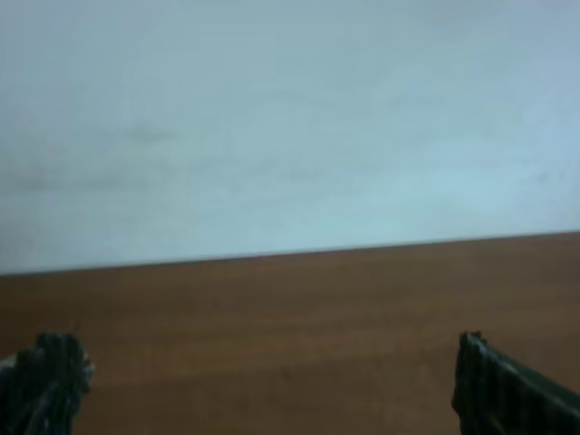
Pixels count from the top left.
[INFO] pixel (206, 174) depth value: 40.2 cm
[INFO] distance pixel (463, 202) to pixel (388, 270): 12.6 cm
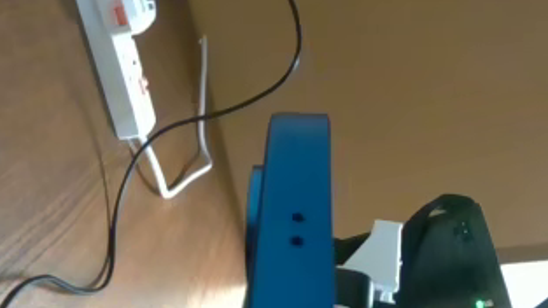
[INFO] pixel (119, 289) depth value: 52.7 cm
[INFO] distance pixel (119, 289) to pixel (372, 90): 53.6 cm
